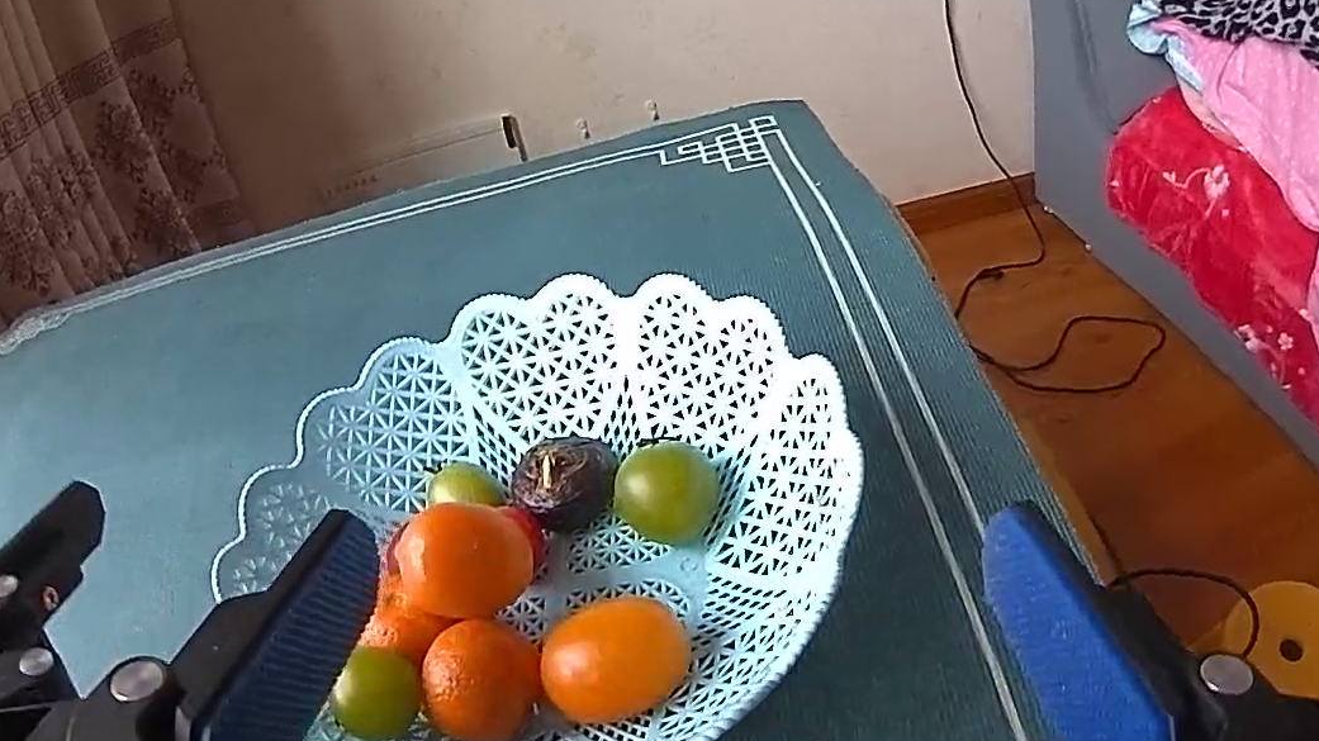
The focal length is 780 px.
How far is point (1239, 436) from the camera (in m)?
1.037
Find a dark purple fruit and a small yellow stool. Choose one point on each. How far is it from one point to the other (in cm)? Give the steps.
Dark purple fruit: at (564, 478), depth: about 26.4 cm
Small yellow stool: at (1304, 650), depth: about 59.1 cm
Difference across the image: about 81.0 cm
Depth difference = 59.1 - 26.4 = 32.7 cm
Distance = sqrt(difference across the image^2 + depth difference^2) = sqrt(81.0^2 + 32.7^2) = 87.4 cm
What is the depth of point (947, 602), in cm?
22.5
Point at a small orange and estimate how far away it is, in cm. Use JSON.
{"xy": [480, 673], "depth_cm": 19.4}
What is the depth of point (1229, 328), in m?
1.082
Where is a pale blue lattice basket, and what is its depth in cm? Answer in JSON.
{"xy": [684, 364], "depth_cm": 28.9}
